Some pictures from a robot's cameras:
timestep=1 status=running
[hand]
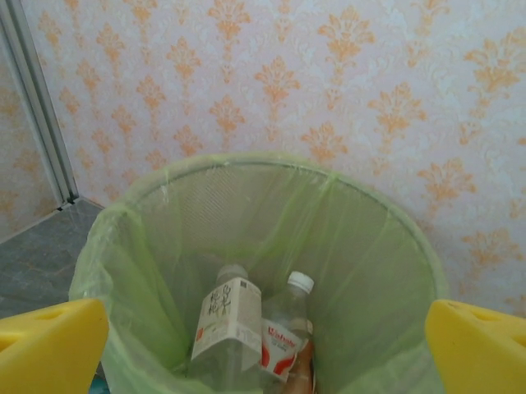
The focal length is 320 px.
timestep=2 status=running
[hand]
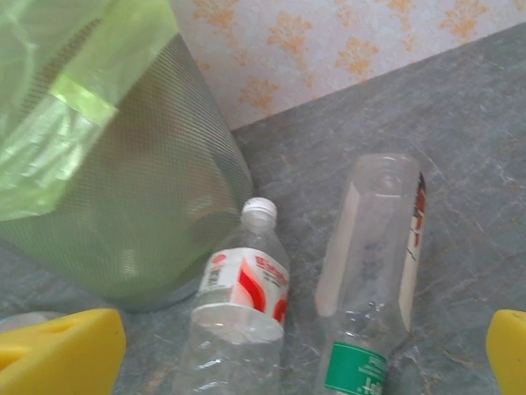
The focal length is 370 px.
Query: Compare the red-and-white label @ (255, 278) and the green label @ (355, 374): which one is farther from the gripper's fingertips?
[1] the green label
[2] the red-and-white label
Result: [2] the red-and-white label
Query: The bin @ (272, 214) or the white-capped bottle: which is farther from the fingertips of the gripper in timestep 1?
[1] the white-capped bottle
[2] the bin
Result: [2] the bin
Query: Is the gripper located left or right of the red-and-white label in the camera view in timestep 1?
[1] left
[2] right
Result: [1] left
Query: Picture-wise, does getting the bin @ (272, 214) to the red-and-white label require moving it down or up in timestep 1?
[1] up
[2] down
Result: [2] down
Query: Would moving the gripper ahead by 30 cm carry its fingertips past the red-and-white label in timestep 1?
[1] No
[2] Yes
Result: [2] Yes
